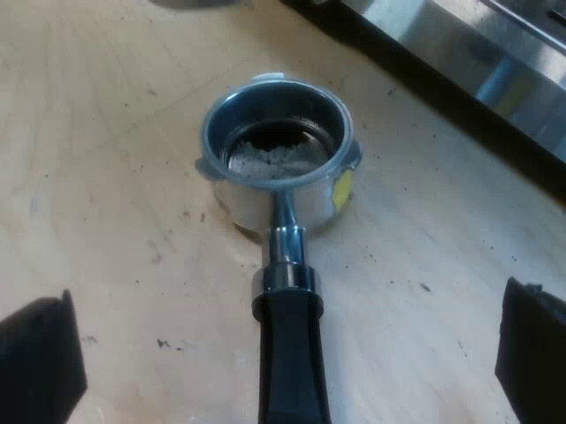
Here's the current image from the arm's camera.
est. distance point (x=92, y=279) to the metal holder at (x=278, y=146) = 9.3cm.
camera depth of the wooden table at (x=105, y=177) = 23.9cm.
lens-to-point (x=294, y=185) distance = 19.1cm.
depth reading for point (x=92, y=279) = 21.3cm.
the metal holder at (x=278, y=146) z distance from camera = 23.3cm.
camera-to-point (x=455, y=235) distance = 23.3cm.
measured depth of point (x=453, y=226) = 23.6cm.
